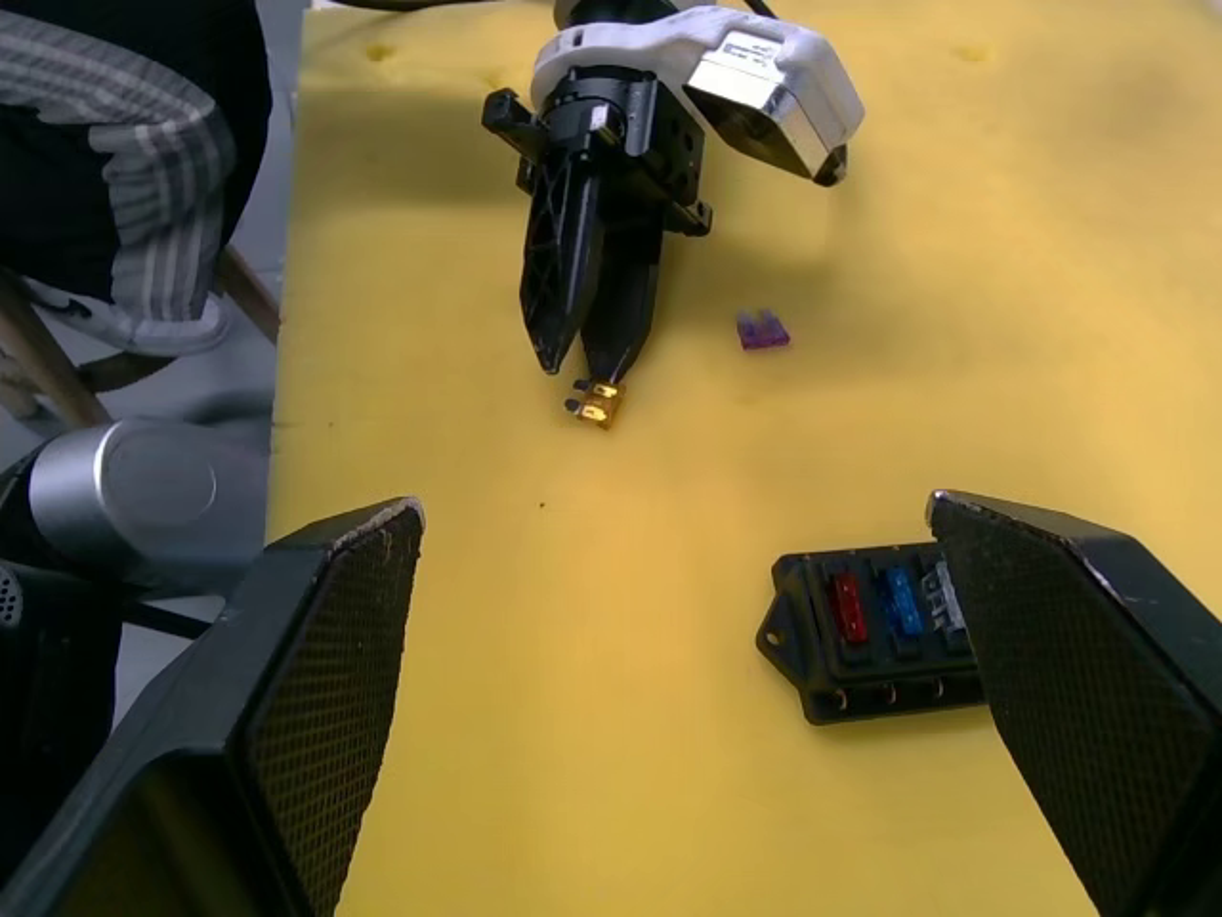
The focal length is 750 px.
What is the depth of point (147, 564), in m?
0.375
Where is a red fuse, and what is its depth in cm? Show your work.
Location: (846, 600)
Edge pixels: (839, 573), (854, 642)
Size in the image = sqrt((854 - 839)**2 + (642 - 573)**2) = 71 px
Real size ~ 2.0 cm
Distance from the camera = focal length * real size / size in the image = 750 * 2.0 / 71 = 21.1 cm
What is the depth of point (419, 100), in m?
0.343
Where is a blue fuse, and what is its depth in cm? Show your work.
Location: (902, 606)
Edge pixels: (889, 568), (909, 636)
Size in the image = sqrt((909 - 889)**2 + (636 - 568)**2) = 71 px
Real size ~ 1.9 cm
Distance from the camera = focal length * real size / size in the image = 750 * 1.9 / 71 = 20.1 cm
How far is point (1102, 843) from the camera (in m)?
0.070
